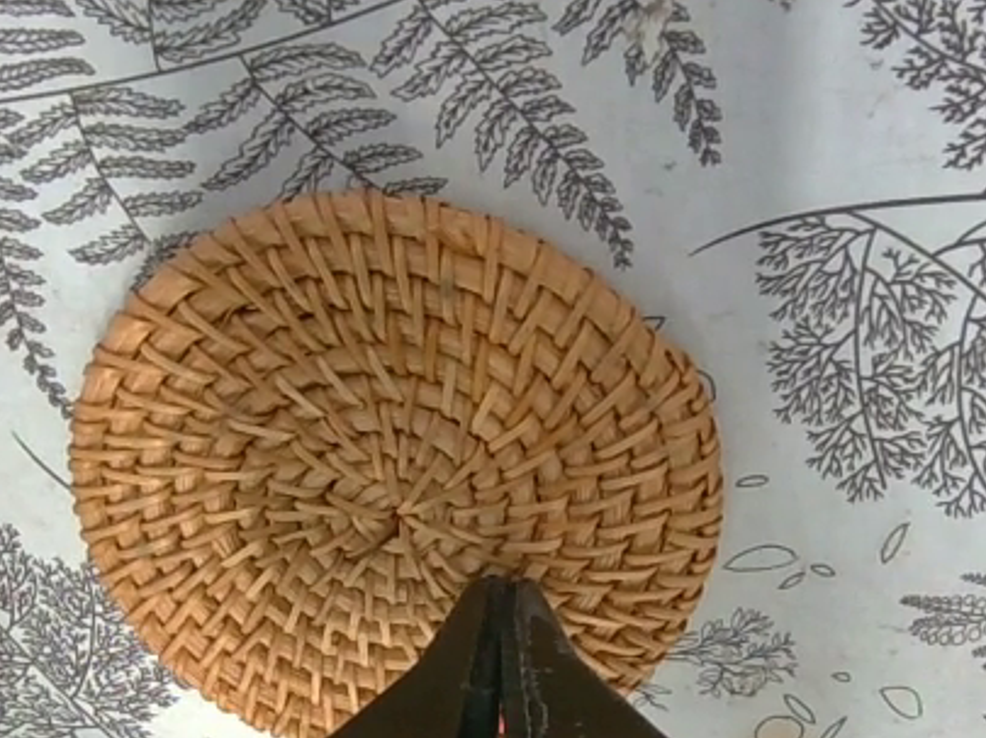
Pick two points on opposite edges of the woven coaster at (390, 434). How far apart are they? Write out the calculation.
Actual size: about 9.8 cm
Edges: (75, 508), (712, 404)
Apparent size = sqrt((712 - 75)^2 + (508 - 404)^2) = 645 px
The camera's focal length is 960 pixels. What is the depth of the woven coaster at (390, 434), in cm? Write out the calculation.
Distance from the camera = focal length * actual size / apparent size = 960 * 9.8 / 645 = 14.6 cm
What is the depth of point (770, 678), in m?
0.16
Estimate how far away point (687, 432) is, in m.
0.14
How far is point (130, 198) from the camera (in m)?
0.13
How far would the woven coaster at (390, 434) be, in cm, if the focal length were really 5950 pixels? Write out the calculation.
Distance from the camera = focal length * actual size / apparent size = 5950 * 9.8 / 645 = 90.4 cm
